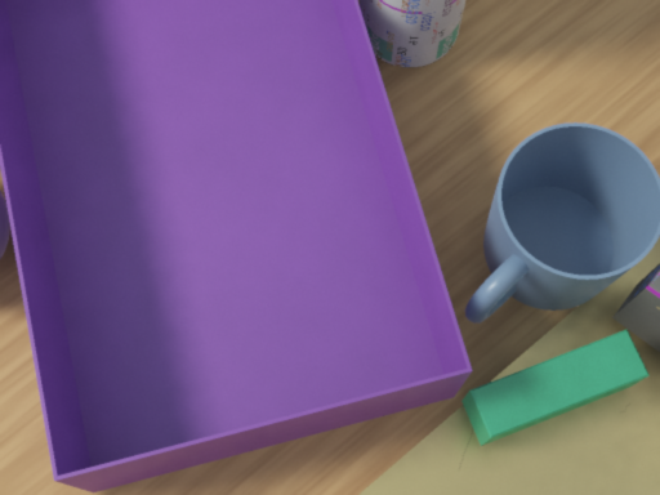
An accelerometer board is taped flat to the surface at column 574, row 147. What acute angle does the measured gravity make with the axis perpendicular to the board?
87 degrees

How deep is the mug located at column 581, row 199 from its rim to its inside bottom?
6.4 centimetres

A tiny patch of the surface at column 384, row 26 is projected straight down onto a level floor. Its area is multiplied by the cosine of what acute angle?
90 degrees

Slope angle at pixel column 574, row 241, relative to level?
0 degrees

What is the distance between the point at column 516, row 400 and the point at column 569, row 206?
11.1 centimetres

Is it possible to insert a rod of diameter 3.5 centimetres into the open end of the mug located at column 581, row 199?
Yes

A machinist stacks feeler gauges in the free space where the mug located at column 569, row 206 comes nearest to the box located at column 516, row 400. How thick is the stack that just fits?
2.0 centimetres

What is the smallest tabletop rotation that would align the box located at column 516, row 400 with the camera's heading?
70 degrees

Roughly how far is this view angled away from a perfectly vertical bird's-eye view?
18 degrees

